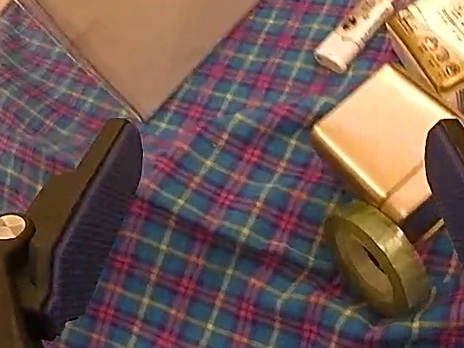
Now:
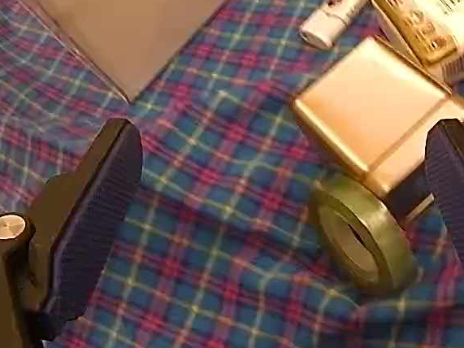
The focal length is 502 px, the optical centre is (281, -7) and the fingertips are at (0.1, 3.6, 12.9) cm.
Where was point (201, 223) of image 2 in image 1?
[217, 243]
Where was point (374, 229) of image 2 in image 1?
[390, 253]
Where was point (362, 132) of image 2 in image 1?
[378, 157]
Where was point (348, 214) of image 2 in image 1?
[364, 238]
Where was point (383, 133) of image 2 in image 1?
[399, 159]
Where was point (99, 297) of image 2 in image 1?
[114, 314]
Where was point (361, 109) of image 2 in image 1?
[377, 135]
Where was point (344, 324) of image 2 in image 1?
[359, 343]
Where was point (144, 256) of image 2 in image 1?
[159, 275]
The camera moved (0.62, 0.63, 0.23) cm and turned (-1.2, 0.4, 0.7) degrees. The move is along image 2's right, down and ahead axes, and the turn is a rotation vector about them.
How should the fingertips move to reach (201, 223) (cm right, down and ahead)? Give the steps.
Match in image 1: (217, 243)
Lens distortion: too large to triangulate
Depth by eye ≈ 18.6 cm
Right of the camera ≈ -3.2 cm
Down from the camera ≈ 9.3 cm
Offset = (right, down, depth) - fingertips = (-3.2, 9.3, 18.6) - (0.1, 3.6, 12.9) = (-3.3, 5.7, 5.7) cm
Between the fingers? no
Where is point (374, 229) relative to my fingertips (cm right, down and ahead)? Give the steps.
Match in image 1: (390, 253)
Lens distortion: too large to triangulate
Depth by eye ≈ 13.8 cm
Right of the camera ≈ 2.8 cm
Down from the camera ≈ 7.1 cm
Offset = (right, down, depth) - fingertips = (2.8, 7.1, 13.8) - (0.1, 3.6, 12.9) = (2.7, 3.5, 0.9) cm
Between the fingers? no
